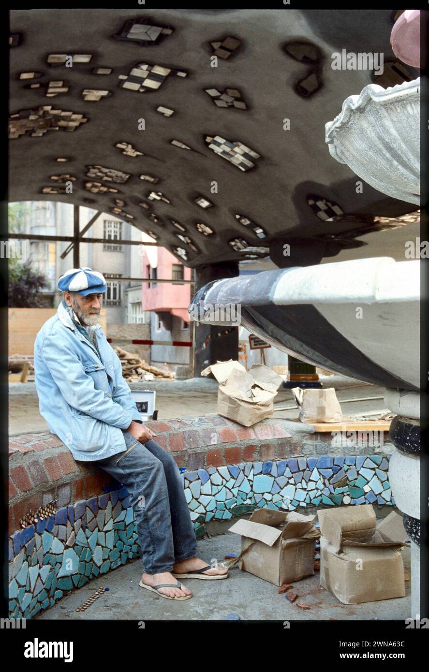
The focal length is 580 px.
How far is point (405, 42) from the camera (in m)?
2.143
